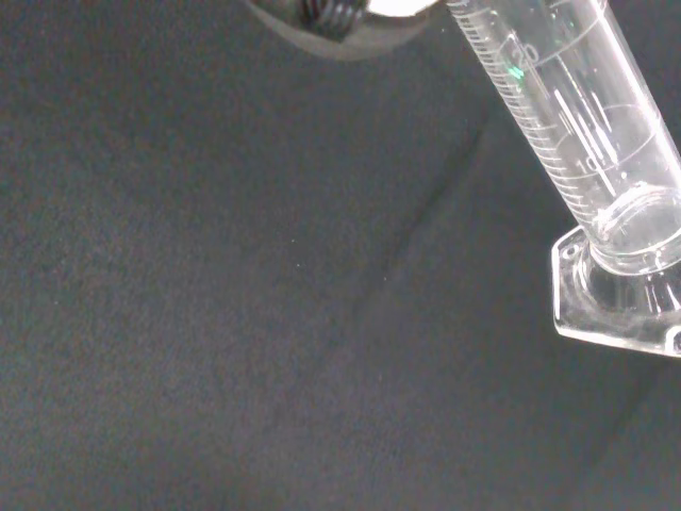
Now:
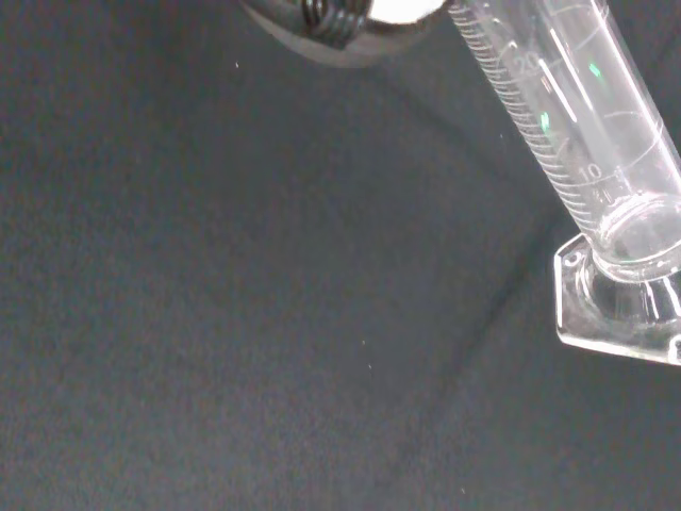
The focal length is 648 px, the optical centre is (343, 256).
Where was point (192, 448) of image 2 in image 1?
[112, 346]
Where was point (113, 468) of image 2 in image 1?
[26, 368]
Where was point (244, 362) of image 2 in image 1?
[167, 261]
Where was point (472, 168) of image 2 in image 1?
[413, 64]
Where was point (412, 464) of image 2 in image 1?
[333, 356]
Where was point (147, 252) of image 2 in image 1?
[56, 140]
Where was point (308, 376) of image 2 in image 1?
[234, 275]
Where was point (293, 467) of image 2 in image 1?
[217, 362]
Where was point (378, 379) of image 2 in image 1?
[305, 278]
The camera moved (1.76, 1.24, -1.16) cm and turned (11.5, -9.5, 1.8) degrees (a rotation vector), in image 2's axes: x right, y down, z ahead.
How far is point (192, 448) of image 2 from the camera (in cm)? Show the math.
Match in image 1: (112, 346)
Lens distortion: small
Without the rotation = (112, 346) rotated by (-11.5, 9.5, -1.8) degrees = (224, 483)
Parallax in y = 483 − 448 = 35 px
Pixels from centre = 483 − 256 = 227 px
Depth = (focal length × move down − pixels from centre × move ahead) ÷ parallax = (648 × 1.24 − 227 × (-1.16)) ÷ 35 = (803.52 − (-263.32)) ÷ 35 = 1066.84 ÷ 35 = 30.5 cm
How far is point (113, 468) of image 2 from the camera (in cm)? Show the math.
Match in image 1: (26, 368)
Lens distortion: small
Without the rotation = (26, 368) rotated by (-11.5, 9.5, -1.8) degrees = (142, 505)
Parallax in y = 505 − 468 = 37 px
Pixels from centre = 505 − 256 = 249 px
Depth = (focal length × move down − pixels from centre × move ahead) ÷ parallax = (648 × 1.24 − 249 × (-1.16)) ÷ 37 = (803.52 − (-288.84)) ÷ 37 = 1092.36 ÷ 37 = 29.5 cm
